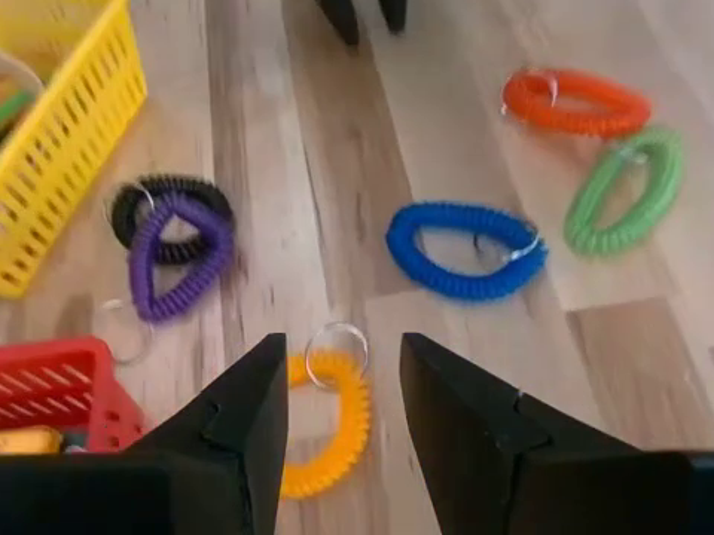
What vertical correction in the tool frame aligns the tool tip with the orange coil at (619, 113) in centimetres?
up 4.6
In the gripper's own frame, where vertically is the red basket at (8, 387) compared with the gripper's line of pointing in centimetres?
down 3.5
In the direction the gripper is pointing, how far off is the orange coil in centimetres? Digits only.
11.8
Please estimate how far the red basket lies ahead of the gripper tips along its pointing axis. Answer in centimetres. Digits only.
3.5
